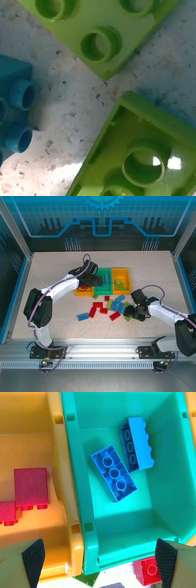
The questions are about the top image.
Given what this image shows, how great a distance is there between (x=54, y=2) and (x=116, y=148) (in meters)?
0.045

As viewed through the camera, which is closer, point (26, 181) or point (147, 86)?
point (147, 86)

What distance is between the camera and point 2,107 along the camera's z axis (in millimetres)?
91

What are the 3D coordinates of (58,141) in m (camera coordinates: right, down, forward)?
(-0.014, 0.016, 0.113)

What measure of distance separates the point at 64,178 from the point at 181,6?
0.073m

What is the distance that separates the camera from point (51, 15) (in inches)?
3.40

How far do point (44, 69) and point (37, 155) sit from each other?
0.109 feet

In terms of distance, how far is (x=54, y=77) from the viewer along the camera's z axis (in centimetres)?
10.6

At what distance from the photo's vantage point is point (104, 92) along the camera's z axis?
10.1 cm

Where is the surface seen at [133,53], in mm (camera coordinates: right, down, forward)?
(11, -13, 93)

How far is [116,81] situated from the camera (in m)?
0.098

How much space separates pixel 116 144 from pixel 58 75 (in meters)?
0.030

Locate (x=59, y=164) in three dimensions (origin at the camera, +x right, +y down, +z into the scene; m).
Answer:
(-0.014, 0.024, 0.116)

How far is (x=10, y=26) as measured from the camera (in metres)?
0.106

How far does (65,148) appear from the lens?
11.3cm

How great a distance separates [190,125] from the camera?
9.3cm

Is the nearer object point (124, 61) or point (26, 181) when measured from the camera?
point (124, 61)

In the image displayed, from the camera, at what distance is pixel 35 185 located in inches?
4.85

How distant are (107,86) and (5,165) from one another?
0.181 feet

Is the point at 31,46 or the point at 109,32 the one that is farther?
the point at 31,46
